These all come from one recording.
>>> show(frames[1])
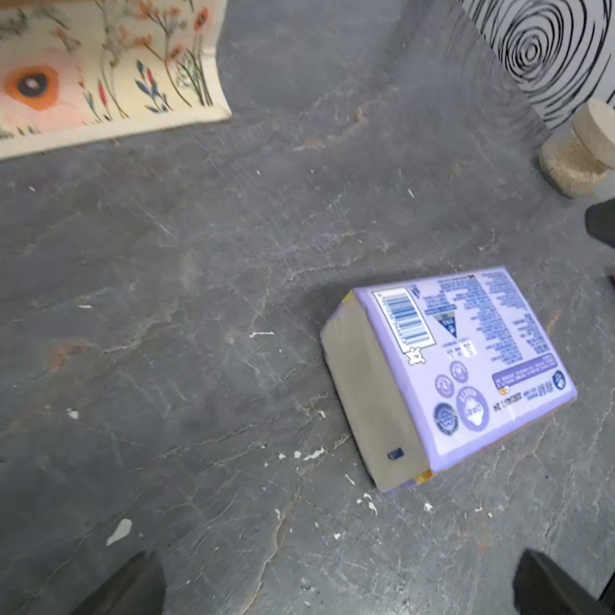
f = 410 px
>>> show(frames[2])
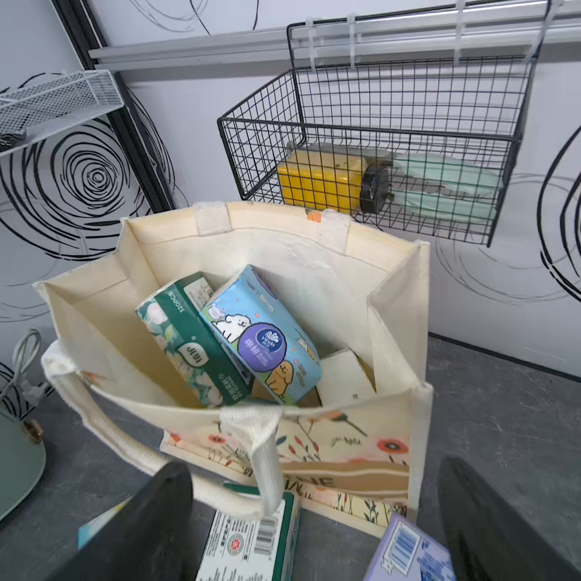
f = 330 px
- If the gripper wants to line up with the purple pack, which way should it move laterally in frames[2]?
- right
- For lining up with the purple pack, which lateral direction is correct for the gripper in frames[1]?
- right
